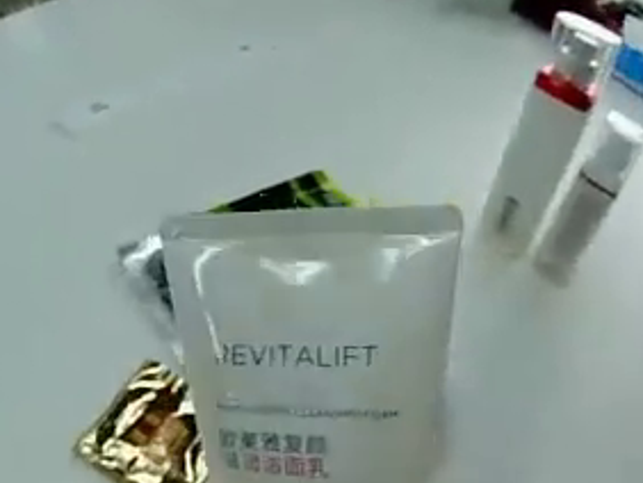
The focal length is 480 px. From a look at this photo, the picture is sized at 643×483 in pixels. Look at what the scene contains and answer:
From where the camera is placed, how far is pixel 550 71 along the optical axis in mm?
252

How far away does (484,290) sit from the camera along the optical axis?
0.976 feet

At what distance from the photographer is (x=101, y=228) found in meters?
0.301

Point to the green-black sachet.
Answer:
(265, 203)

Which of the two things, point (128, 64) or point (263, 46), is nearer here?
point (128, 64)

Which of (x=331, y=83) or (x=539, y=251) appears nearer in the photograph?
(x=539, y=251)

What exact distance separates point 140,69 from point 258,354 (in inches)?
19.81

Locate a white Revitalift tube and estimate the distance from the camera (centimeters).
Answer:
(313, 424), 7.6 centimeters

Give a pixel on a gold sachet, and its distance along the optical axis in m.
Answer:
(147, 438), 0.202 m

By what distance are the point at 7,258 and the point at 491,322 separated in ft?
1.036

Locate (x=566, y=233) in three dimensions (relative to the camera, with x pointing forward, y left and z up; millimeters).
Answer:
(287, -159, 11)

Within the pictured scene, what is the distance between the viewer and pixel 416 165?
391mm

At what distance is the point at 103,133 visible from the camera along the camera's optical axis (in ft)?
1.273

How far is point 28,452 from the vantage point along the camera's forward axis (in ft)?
0.614

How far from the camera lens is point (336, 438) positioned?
0.251ft

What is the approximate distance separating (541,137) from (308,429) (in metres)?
0.252

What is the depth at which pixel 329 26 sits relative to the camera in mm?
637

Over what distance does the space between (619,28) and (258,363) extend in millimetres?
1076

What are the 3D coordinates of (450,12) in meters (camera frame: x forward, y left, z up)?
(0.815, -0.237, 0.438)

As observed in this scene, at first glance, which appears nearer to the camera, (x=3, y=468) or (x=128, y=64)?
(x=3, y=468)
